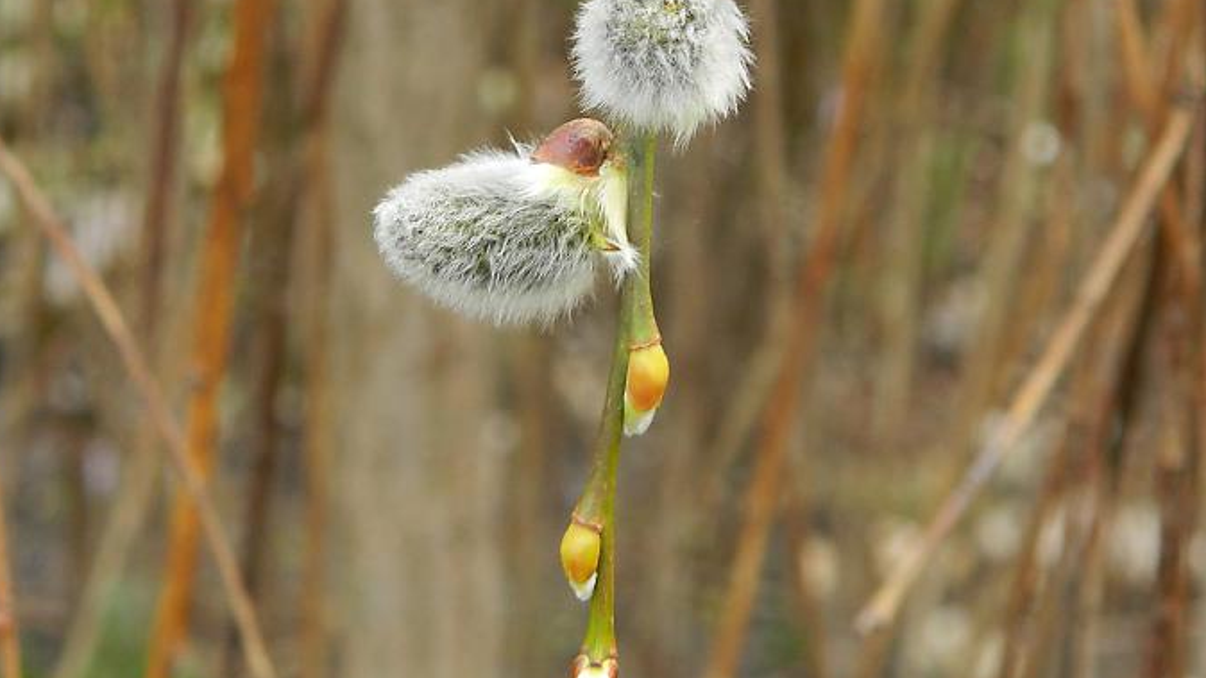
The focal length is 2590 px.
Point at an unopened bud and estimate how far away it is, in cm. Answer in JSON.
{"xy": [645, 387], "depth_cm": 25.8}
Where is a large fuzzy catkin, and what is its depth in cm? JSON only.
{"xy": [505, 235], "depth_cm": 27.4}
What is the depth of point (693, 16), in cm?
26.5
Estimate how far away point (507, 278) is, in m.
0.276
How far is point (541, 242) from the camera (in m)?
0.274
